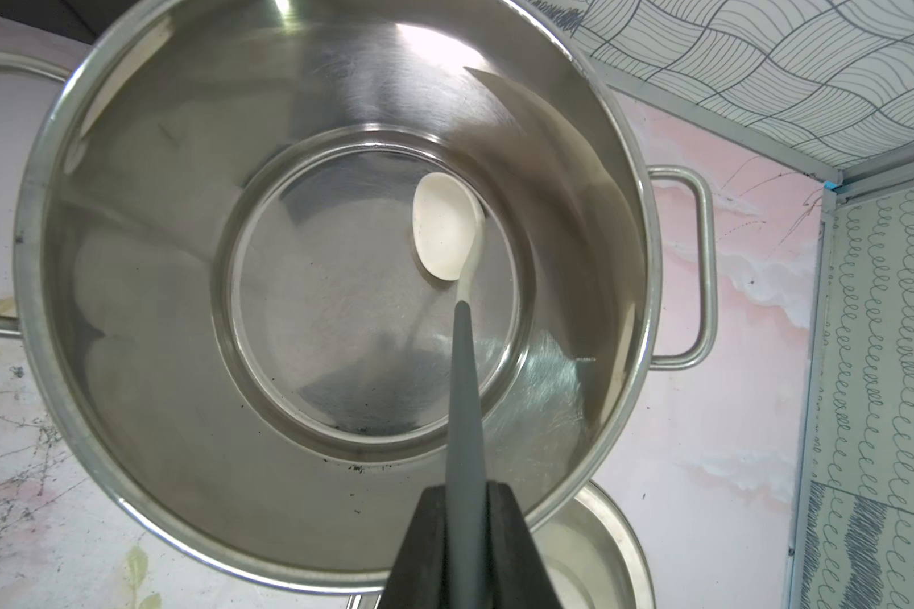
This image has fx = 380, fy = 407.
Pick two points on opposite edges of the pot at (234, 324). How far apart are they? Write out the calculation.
Real size: about 25.9 cm
Edges: (99, 40), (575, 493)
Size in the image = sqrt((575 - 99)^2 + (493 - 40)^2) = 657 px
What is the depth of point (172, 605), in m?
0.27
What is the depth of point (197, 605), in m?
0.28
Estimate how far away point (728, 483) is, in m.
0.37
